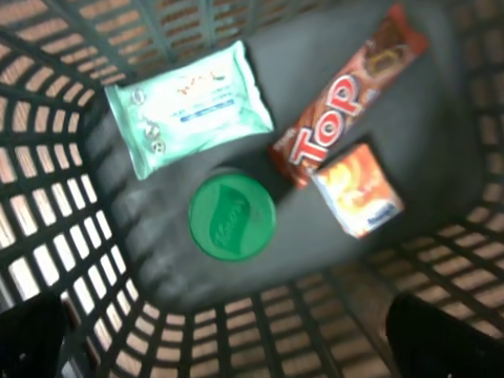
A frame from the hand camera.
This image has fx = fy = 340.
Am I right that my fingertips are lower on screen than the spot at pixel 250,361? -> no
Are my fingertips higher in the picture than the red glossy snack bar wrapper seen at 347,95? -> no
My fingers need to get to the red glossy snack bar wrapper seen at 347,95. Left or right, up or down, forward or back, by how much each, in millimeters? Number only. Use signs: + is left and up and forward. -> (-112, +14, +242)
